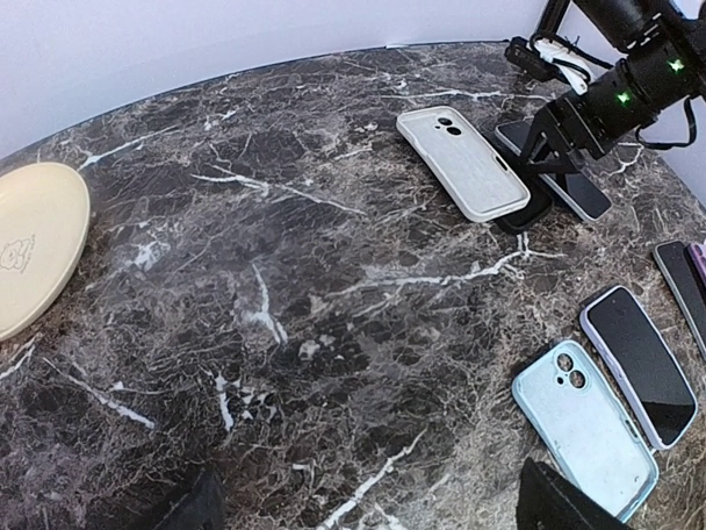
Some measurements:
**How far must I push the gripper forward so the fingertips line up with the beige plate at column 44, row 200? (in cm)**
24.4

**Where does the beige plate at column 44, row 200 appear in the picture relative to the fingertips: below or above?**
above

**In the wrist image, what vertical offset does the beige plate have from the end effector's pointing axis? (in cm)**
up by 3.7

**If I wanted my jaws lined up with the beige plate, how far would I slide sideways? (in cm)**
left by 31.8

